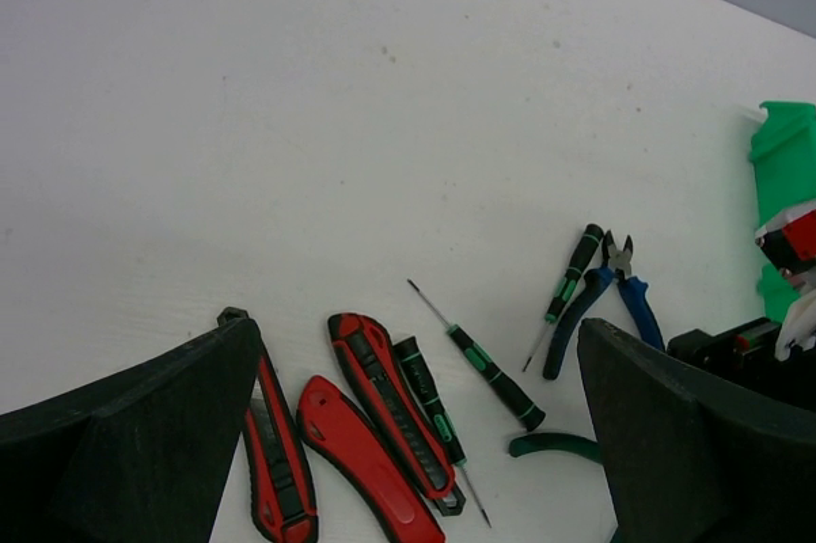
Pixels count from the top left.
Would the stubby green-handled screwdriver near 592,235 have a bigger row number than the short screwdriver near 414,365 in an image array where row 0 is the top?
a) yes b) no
b

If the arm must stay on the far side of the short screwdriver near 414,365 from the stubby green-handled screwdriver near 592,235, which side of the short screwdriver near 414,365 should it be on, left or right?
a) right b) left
b

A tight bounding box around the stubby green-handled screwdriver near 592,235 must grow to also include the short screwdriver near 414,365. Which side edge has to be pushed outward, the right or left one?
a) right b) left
b

